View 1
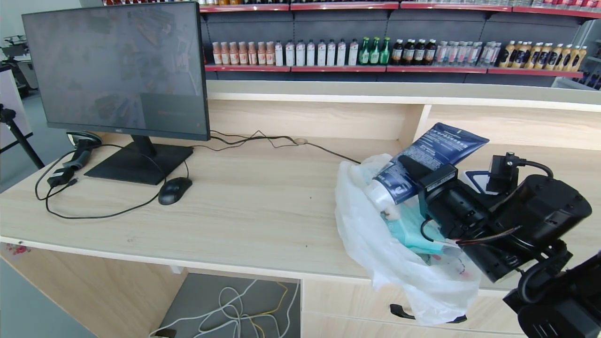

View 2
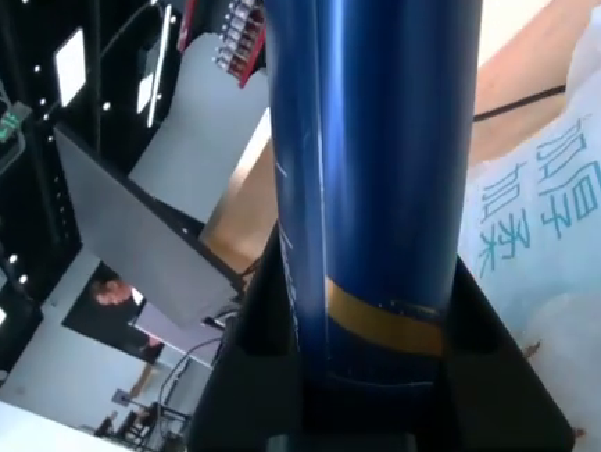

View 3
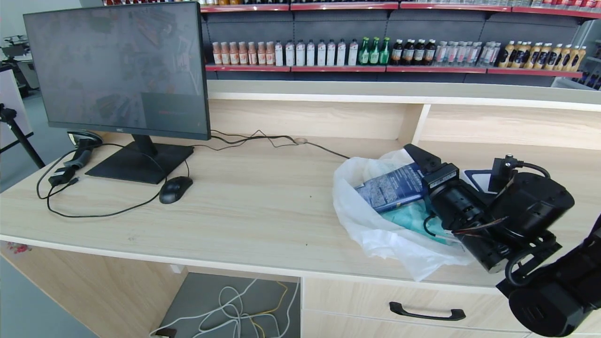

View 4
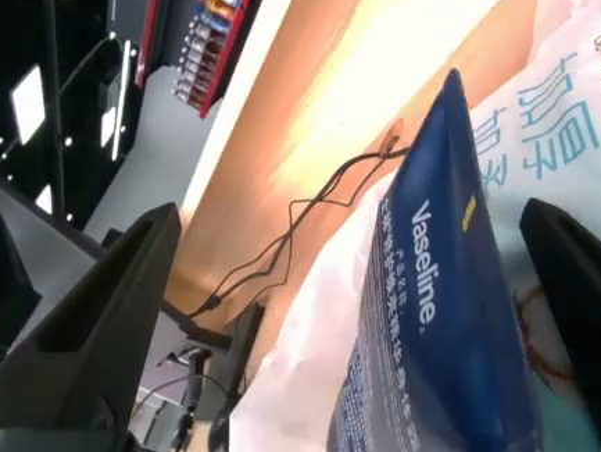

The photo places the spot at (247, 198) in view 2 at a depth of 77 centimetres.
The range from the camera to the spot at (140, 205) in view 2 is 55 centimetres.
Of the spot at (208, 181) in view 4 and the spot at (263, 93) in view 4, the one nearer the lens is the spot at (263, 93) in view 4.
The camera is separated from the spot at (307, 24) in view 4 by 42 centimetres.
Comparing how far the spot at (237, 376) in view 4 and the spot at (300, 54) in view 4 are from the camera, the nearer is the spot at (300, 54) in view 4.
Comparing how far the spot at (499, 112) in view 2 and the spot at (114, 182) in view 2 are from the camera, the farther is the spot at (114, 182) in view 2.
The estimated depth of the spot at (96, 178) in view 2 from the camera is 57 centimetres.
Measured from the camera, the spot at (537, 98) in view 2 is 31 centimetres away.
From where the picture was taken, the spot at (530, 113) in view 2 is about 31 centimetres away.
